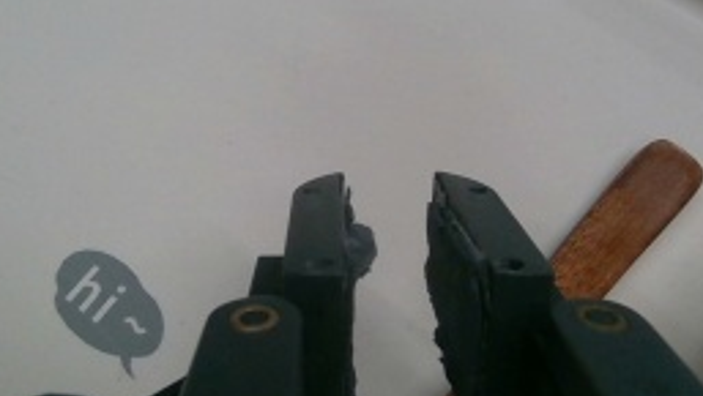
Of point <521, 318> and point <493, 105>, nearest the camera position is point <521, 318>.
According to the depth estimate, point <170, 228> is 147mm from the camera.
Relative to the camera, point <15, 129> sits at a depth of 159mm.
